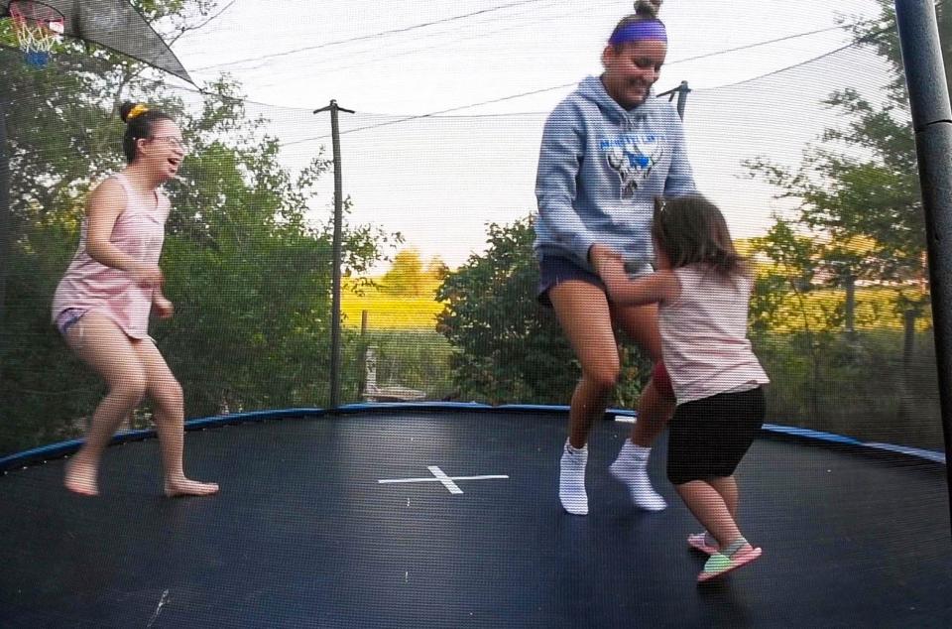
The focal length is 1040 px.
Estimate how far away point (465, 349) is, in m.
4.587
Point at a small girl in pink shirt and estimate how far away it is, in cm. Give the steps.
Pixel: (127, 300)
Opposite edges: (94, 493), (130, 103)
Apparent span = sqrt((130 - 94)^2 + (493 - 103)^2) = 392 px
Real span: about 152.0 cm
Depth = focal length * real span / apparent span = 1040 * 152.0 / 392 = 403.3 cm
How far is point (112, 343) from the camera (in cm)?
399.2
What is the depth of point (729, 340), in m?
3.760
